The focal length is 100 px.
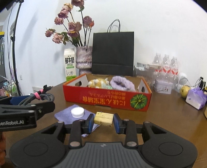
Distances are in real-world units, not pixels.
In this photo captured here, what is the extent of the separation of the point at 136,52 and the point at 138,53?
0.053ft

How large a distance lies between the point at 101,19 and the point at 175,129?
0.762 metres

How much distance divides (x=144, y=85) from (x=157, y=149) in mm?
387

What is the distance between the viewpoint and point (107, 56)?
538 millimetres

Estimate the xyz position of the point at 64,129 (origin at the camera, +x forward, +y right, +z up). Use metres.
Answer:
(0.088, -0.040, -0.037)

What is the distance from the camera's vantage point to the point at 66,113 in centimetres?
29.5

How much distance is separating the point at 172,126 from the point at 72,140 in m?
0.301

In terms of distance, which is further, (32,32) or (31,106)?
(32,32)

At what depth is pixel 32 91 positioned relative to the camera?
1.114m

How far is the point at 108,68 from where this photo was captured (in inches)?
22.10

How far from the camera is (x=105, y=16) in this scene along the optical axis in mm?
531

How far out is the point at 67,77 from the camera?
60.5 cm

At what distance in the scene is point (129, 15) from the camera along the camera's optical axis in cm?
48.3

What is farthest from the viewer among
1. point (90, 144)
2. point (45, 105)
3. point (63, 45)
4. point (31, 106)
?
point (63, 45)

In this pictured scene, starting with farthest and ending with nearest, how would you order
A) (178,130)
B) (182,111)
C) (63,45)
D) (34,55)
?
(34,55) > (63,45) > (182,111) > (178,130)

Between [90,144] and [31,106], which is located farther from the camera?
[31,106]

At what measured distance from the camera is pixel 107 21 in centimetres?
54.3

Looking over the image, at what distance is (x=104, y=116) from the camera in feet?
0.466

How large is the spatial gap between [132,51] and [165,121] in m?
0.387

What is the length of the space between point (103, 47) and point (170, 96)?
0.476m

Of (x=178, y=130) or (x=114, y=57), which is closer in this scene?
(x=178, y=130)

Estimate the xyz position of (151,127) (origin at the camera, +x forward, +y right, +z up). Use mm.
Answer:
(79, 45, -33)

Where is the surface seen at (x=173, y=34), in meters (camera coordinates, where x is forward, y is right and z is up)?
(0.431, 0.470, 0.394)
